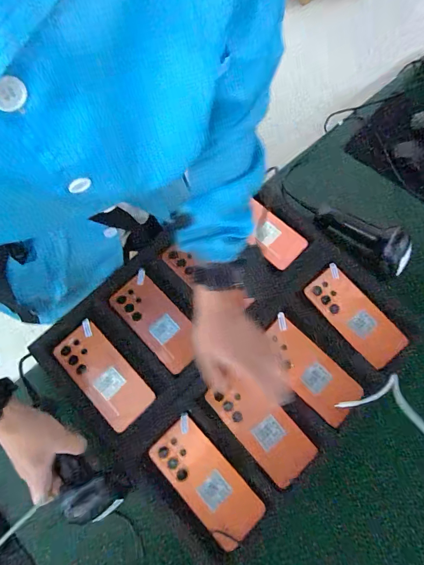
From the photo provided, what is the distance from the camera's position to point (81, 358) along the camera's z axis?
531 millimetres

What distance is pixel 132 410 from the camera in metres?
0.508

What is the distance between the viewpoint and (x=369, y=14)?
1.885 meters

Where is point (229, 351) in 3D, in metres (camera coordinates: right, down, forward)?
(0.024, 0.093, 0.452)

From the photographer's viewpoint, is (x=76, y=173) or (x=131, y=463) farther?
(x=131, y=463)

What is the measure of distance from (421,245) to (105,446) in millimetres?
676

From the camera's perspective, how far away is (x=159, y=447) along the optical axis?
487 mm

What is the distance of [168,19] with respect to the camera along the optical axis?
0.671 ft

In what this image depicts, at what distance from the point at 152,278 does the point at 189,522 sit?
14.28 inches

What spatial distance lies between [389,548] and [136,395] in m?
0.377

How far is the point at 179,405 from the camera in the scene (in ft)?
1.670

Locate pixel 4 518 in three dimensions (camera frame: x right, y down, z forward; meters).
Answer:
(-0.304, 0.344, 0.488)

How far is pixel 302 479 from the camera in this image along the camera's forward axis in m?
0.471

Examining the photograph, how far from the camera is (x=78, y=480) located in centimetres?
43.0

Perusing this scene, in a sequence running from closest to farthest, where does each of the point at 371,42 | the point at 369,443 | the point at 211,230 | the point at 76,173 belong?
the point at 76,173, the point at 211,230, the point at 369,443, the point at 371,42

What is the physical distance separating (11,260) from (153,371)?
10.08 inches

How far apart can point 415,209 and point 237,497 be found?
2.009 feet

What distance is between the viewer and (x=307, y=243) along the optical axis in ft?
1.928

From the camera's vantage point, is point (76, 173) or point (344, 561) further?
point (344, 561)

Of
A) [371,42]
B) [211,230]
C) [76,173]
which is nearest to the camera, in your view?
[76,173]

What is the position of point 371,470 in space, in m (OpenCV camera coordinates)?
(0.212, 0.250, 0.446)

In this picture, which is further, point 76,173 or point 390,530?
point 390,530

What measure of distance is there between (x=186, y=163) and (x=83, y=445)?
37.0 cm
